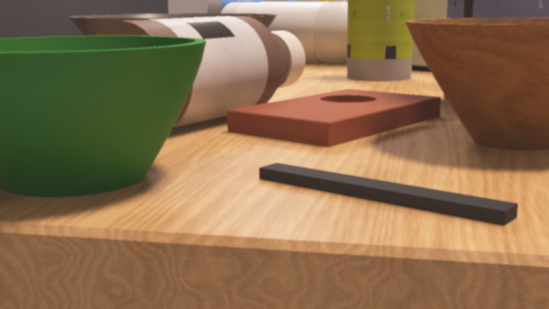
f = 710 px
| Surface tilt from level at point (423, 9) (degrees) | 90 degrees |
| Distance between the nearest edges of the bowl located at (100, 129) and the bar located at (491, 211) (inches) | 1 in |
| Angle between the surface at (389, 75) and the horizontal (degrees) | 90 degrees |
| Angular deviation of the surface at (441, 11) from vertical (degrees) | 0 degrees |
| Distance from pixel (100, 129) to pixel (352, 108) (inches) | 5 in |
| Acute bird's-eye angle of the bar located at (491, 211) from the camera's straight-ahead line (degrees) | 51 degrees |
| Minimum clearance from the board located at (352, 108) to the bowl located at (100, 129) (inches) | 2 in |
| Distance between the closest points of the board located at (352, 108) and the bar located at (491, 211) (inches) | 2 in |
